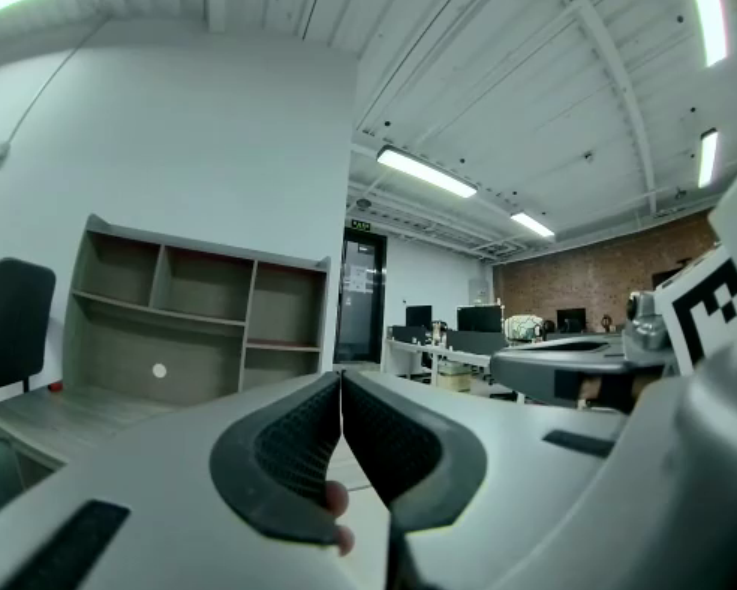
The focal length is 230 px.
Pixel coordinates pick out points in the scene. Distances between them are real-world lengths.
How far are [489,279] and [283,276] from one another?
552.6cm

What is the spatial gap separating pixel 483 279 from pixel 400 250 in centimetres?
234.9

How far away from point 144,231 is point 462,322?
2.962 metres

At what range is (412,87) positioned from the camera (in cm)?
136.4

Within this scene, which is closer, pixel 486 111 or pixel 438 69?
pixel 438 69

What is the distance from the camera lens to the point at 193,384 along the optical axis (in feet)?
2.113

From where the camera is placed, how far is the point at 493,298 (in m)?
5.265

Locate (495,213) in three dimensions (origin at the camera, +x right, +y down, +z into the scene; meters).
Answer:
(2.113, -1.269, 3.382)

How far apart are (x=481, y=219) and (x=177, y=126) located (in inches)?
164.76

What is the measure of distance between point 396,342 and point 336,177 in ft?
10.062

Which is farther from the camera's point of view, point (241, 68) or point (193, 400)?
point (241, 68)

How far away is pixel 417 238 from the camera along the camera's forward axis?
13.865ft

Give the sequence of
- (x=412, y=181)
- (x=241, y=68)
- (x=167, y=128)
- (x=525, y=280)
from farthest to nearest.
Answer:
(x=525, y=280) > (x=412, y=181) > (x=241, y=68) > (x=167, y=128)

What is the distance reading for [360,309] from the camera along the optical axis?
12.894 feet

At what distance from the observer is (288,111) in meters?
0.842

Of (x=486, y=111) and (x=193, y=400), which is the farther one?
(x=486, y=111)

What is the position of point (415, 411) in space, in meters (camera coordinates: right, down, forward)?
(0.017, 0.041, 0.078)

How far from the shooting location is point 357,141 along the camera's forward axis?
185.4 centimetres

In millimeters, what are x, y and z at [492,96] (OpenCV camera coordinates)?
(1103, -1577, 1360)

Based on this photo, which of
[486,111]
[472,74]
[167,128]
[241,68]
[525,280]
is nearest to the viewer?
[167,128]

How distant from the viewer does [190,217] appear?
64.9 centimetres

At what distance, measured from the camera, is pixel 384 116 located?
1675 millimetres

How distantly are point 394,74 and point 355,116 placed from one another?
54.6 centimetres
